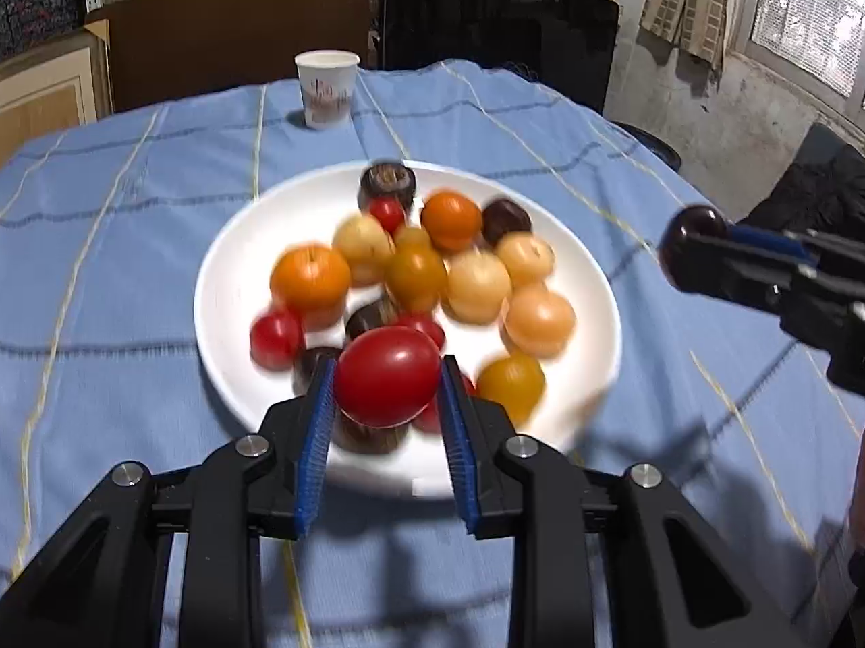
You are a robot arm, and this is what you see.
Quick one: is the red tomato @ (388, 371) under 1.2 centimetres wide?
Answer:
no
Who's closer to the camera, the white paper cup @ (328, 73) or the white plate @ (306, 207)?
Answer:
white plate
